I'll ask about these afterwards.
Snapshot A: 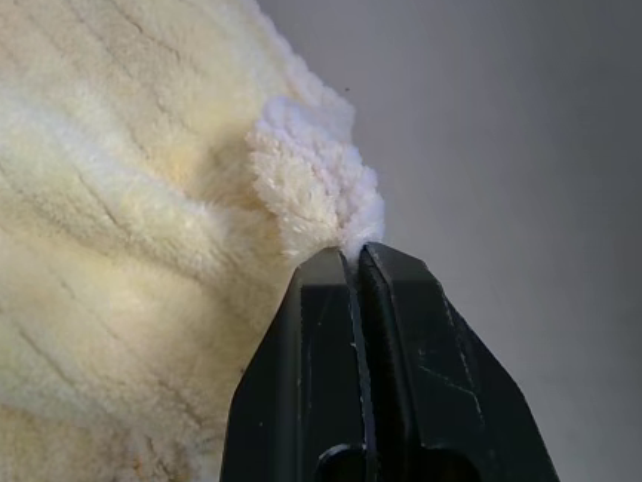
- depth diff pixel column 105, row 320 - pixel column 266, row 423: 4.3 centimetres.
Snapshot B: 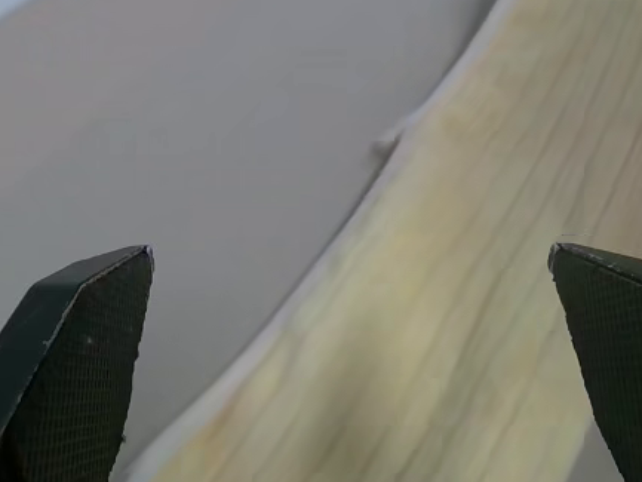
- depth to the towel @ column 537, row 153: 22.7 centimetres.
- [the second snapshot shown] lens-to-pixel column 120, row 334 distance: 8.8 centimetres.
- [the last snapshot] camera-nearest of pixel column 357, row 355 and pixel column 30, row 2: Pixel column 357, row 355.
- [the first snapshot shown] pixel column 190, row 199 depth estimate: 11.1 centimetres.
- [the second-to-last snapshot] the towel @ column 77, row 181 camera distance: 10.9 centimetres.
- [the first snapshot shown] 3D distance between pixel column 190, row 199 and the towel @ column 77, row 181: 2.2 centimetres.
